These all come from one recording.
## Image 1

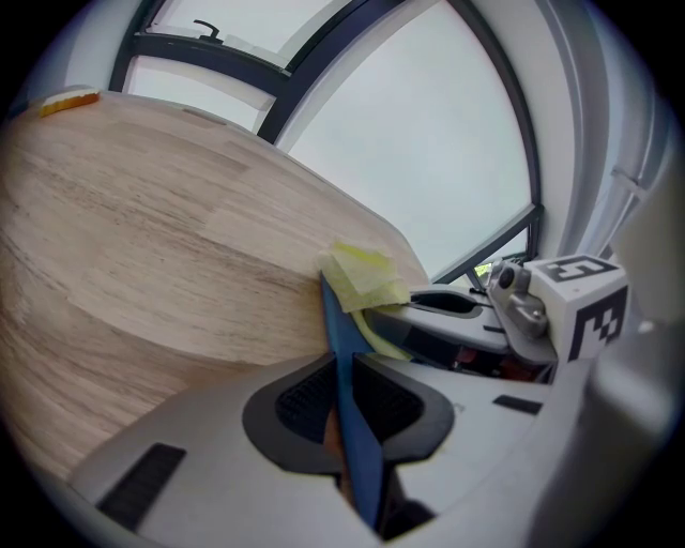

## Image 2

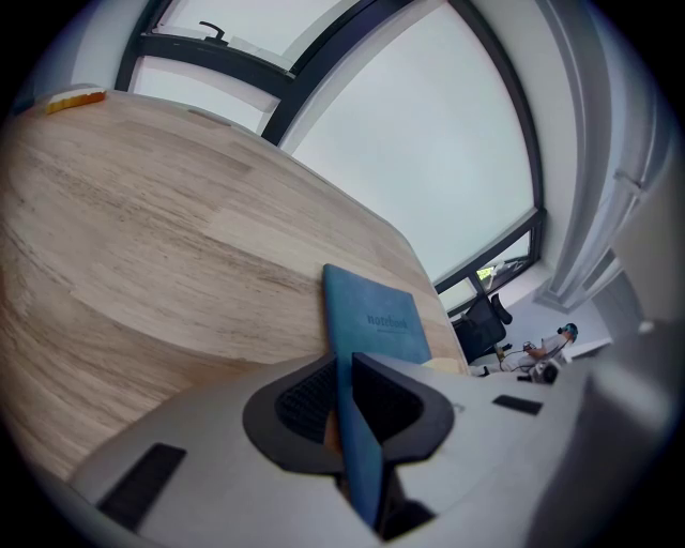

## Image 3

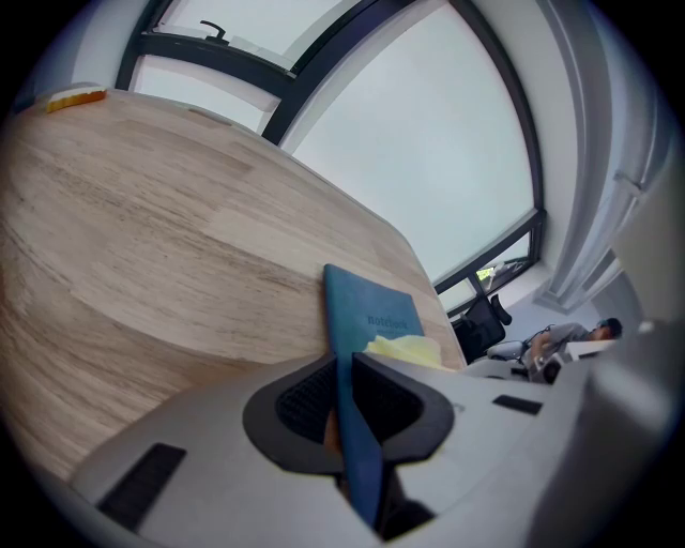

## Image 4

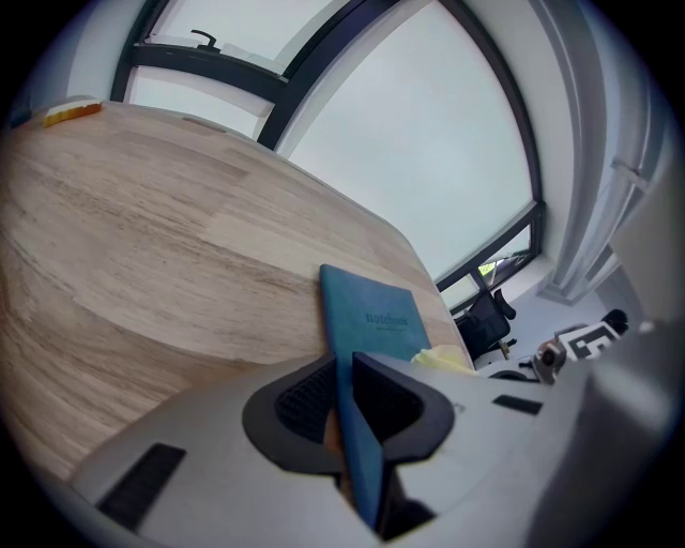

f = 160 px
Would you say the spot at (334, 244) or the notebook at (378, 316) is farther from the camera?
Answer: the spot at (334, 244)
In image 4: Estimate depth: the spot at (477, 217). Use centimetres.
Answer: 93.1 centimetres
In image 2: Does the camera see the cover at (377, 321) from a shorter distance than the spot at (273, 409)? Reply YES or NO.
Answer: NO
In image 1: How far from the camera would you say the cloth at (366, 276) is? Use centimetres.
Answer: 11.6 centimetres
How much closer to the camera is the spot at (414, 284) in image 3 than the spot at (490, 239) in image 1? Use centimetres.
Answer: 72.4 centimetres
